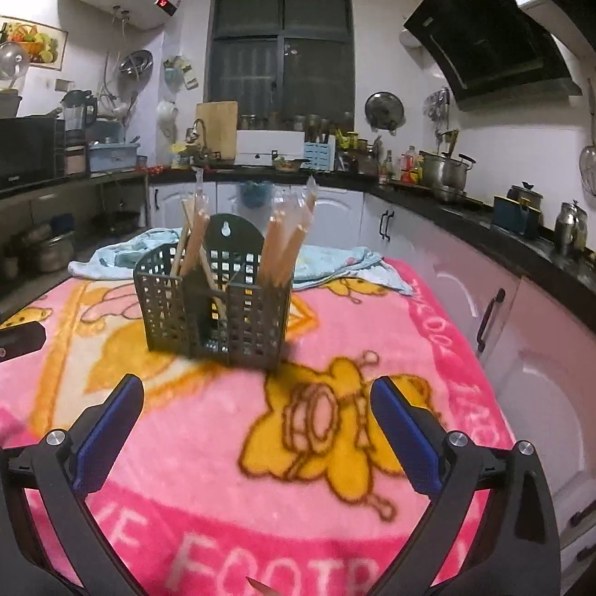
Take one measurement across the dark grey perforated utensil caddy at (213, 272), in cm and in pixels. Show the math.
Real size: about 17.4 cm
Edge pixels: (201, 357), (223, 214)
Apparent size = sqrt((223 - 201)^2 + (357 - 214)^2) = 145 px
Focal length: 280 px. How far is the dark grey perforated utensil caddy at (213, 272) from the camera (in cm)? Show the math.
Distance from the camera = focal length * real size / apparent size = 280 * 17.4 / 145 = 33.6 cm
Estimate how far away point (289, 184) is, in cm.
142.0
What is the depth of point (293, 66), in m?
1.605
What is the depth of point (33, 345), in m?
0.128
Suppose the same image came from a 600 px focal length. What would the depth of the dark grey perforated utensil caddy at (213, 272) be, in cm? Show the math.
Distance from the camera = focal length * real size / apparent size = 600 * 17.4 / 145 = 72.0 cm
